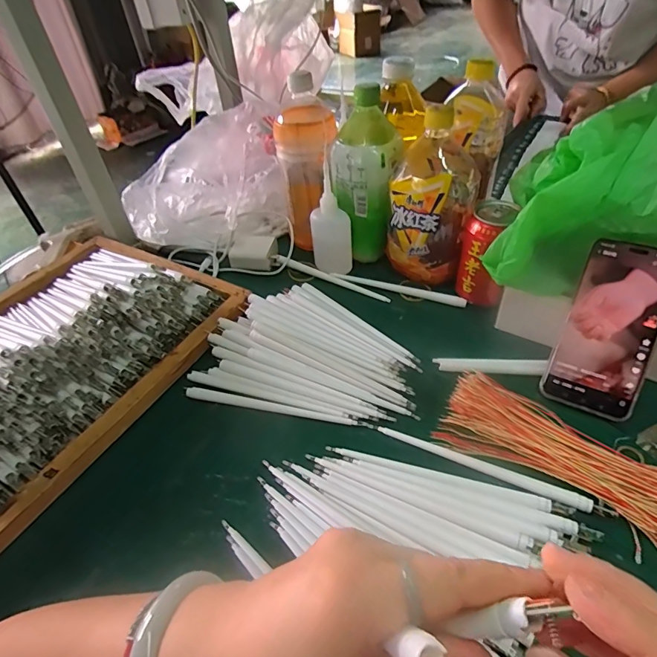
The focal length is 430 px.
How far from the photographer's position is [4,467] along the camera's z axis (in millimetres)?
386

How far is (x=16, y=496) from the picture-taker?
36.8 cm

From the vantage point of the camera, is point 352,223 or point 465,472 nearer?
point 465,472

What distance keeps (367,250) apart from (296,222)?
0.374ft

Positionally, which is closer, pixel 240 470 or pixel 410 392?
pixel 240 470

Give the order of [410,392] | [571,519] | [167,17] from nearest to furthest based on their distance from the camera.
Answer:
[571,519] < [410,392] < [167,17]

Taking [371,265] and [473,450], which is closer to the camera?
[473,450]

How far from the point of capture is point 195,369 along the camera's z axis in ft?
1.619

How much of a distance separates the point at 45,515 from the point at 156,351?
0.182 metres

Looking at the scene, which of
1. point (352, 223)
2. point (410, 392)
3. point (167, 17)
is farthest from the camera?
point (167, 17)

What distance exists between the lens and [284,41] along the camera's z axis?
2.446ft

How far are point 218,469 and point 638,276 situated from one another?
1.408ft

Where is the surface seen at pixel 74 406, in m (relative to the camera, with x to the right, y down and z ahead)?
(-0.250, 0.076, 0.425)

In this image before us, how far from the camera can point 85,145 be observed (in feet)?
1.924

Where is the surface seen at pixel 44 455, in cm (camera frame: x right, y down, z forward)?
(-26.6, 12.0, 40.4)

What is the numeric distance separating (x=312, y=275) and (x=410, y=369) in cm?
21.6

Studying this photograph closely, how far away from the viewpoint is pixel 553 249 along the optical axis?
44.0 cm

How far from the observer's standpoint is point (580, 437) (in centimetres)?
37.8

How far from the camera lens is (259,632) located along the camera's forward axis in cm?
15.8

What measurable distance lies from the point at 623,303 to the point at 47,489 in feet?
1.797

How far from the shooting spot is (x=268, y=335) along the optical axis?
0.476m

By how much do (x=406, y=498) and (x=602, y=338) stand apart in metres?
0.239

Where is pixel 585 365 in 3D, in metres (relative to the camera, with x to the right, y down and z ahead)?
(0.246, 0.035, 0.414)
